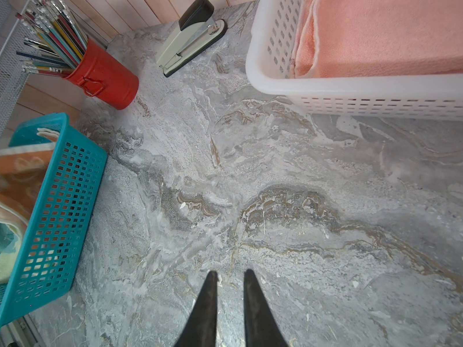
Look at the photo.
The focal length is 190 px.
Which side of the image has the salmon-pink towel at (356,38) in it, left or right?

right

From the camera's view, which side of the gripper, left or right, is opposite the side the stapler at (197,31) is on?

right

